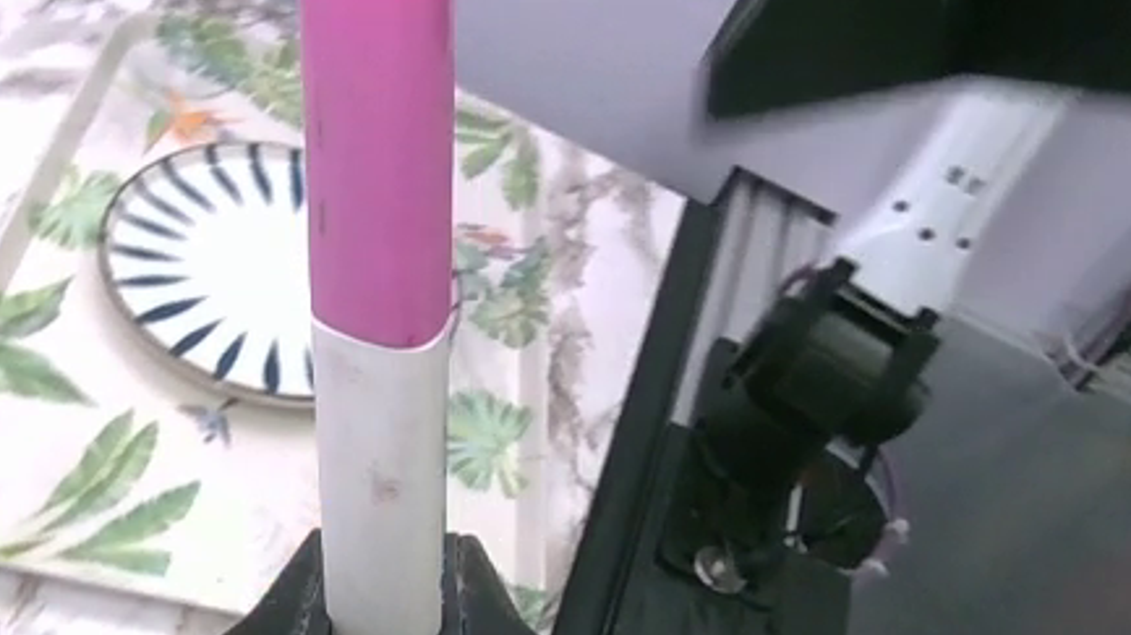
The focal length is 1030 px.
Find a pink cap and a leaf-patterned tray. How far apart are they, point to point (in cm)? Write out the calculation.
Pink cap: at (374, 3), depth ≈ 7.3 cm
Leaf-patterned tray: at (56, 453), depth ≈ 48.0 cm
Difference in the image plane ≈ 18.2 cm
Depth difference = 48.0 - 7.3 = 40.7 cm
Straight-line distance = sqrt(difference in the image plane^2 + depth difference^2) = sqrt(18.2^2 + 40.7^2) = 44.6 cm
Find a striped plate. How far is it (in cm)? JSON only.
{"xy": [207, 226], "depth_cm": 58.8}
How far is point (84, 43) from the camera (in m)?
0.687
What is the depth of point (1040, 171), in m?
0.733
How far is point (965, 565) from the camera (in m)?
0.622
